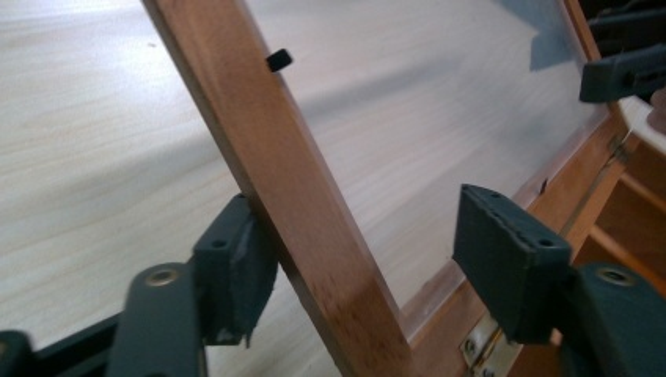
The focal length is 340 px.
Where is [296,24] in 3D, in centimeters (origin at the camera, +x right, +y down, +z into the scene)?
(-3.1, -13.9, 28.6)

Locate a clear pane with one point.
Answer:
(440, 118)

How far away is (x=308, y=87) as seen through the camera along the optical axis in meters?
0.24

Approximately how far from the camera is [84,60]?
193 mm

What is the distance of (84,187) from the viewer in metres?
0.15

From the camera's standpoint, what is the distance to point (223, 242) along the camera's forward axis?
0.07 meters

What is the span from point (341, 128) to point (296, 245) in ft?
0.52

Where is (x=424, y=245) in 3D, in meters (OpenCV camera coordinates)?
(0.050, 0.031, 0.185)

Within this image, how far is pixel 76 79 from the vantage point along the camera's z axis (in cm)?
18.3

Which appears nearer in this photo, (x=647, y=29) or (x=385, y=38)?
(x=647, y=29)

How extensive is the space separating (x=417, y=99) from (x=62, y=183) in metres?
0.23

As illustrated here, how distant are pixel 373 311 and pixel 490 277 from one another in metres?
0.03

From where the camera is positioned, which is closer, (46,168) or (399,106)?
(46,168)

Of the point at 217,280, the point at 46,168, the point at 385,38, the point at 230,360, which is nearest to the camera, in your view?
the point at 217,280

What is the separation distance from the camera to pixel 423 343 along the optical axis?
8.4 cm

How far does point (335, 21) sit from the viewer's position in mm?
309

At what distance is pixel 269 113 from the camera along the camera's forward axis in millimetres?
73

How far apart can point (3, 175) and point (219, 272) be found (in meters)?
0.14
